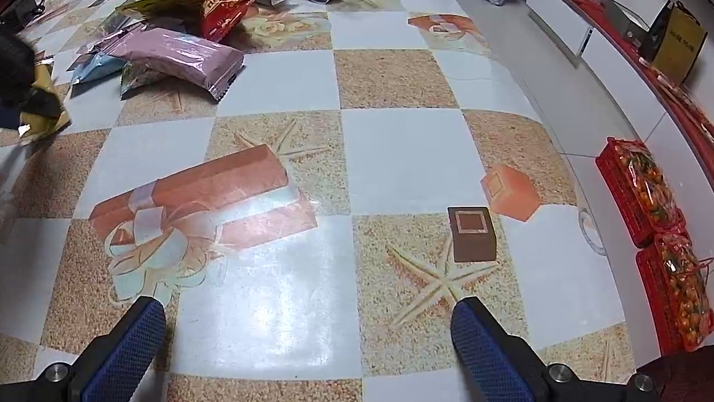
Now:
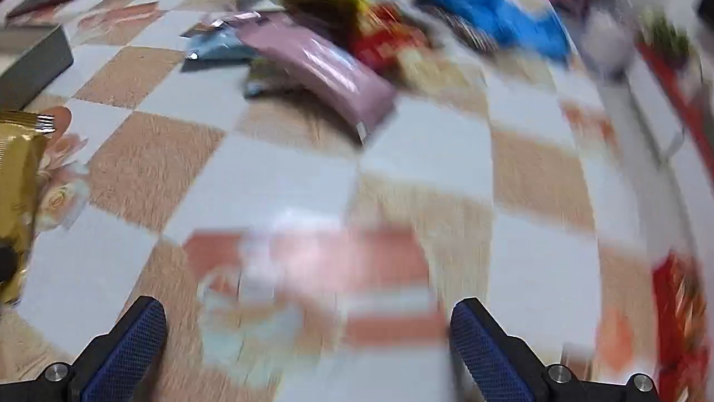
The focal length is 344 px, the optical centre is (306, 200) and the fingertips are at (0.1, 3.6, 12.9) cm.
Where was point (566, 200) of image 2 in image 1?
[419, 88]
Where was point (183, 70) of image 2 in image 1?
[72, 96]
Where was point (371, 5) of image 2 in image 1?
out of view
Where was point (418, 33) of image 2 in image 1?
[250, 0]
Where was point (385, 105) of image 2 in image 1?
[232, 64]
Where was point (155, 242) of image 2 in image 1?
[69, 226]
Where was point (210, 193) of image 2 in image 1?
[103, 174]
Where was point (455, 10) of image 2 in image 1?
out of view
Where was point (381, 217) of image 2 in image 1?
[239, 147]
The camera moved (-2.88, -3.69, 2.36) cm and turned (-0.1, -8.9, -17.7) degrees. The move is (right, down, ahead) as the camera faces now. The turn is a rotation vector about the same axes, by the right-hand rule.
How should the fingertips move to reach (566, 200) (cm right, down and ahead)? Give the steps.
Match in image 1: (419, 88)
Lens distortion: too large to triangulate
Estimated depth ~ 14.3 cm
Right of the camera ~ 13.7 cm
Down from the camera ~ 0.0 cm
Offset = (right, down, depth) - fingertips = (13.7, 0.0, 14.3) - (0.1, 3.6, 12.9) = (13.6, -3.6, 1.4) cm
Would closing now pinch that exact spot? no
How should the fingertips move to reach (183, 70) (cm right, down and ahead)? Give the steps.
Match in image 1: (72, 96)
Lens distortion: too large to triangulate
Estimated depth ~ 19.6 cm
Right of the camera ~ -7.7 cm
Down from the camera ~ -8.2 cm
Offset = (right, down, depth) - fingertips = (-7.7, -8.2, 19.6) - (0.1, 3.6, 12.9) = (-7.8, -11.8, 6.7) cm
Would closing now pinch that exact spot? no
